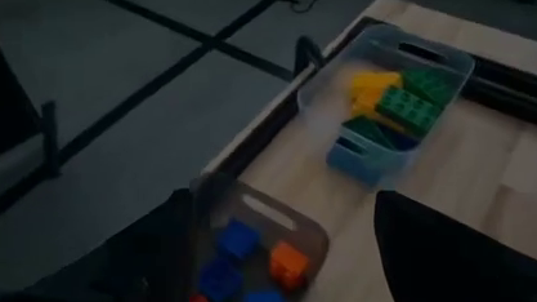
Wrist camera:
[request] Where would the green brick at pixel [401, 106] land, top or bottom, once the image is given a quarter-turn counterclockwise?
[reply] top
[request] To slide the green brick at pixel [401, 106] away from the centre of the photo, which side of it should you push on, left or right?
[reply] left
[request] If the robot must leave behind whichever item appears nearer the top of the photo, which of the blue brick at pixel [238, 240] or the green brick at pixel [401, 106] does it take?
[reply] the blue brick
